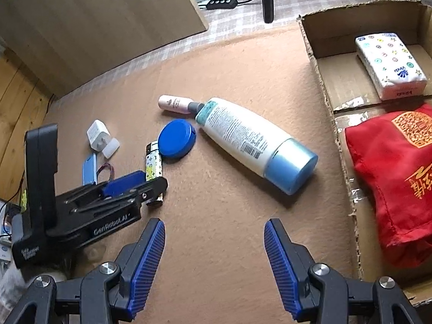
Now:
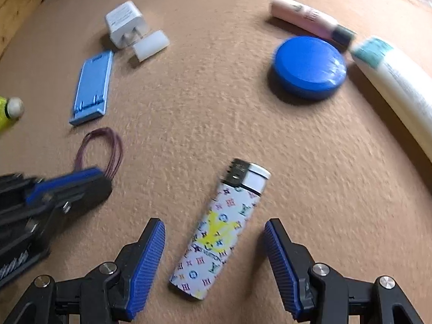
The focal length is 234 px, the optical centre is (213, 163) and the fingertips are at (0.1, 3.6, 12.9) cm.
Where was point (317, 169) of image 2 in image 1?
[181, 195]
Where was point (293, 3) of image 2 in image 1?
[167, 99]
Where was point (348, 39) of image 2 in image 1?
[195, 110]
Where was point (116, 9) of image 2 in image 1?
[90, 127]
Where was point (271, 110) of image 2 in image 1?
[161, 170]
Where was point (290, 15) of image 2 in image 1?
[168, 107]
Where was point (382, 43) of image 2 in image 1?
[211, 103]
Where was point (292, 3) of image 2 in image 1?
[167, 100]
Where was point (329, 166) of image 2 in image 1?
[187, 191]
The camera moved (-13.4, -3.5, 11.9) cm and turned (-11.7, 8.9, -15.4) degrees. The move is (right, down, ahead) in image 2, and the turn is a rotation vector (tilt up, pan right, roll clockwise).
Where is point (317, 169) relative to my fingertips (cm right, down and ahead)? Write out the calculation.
Same point in image 1: (181, 195)
Lens distortion: small
Without the rotation = (181, 195) rotated by (11.7, -8.9, 15.4) degrees = (142, 133)
Parallax in x = 142 − 317 = -175 px
Pixels from centre = 142 − 213 = -71 px
Depth = (focal length × move right − pixels from centre × move ahead) ÷ parallax = (234 × (-13.4) − (-71) × 11.9) ÷ (-175) = (-3135.6 − (-844.9)) ÷ (-175) = -2290.7 ÷ (-175) = 13.1 cm
Right of the camera ≈ 6.3 cm
Down from the camera ≈ 0.4 cm
From the fingertips = (right, down, depth) − fingertips = (6.3, 0.4, 13.1) − (0.1, 3.6, 12.9) = (6.2, -3.2, 0.2) cm
If I closed now, would that point be between the fingertips? no
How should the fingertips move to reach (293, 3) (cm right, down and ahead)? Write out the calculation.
Same point in image 1: (167, 99)
Lens distortion: too large to triangulate
Estimated depth ≈ 14.2 cm
Right of the camera ≈ 6.2 cm
Down from the camera ≈ -12.4 cm
From the fingertips = (right, down, depth) − fingertips = (6.2, -12.4, 14.2) − (0.1, 3.6, 12.9) = (6.1, -16.0, 1.3) cm
If I closed now, would that point be between the fingertips? no
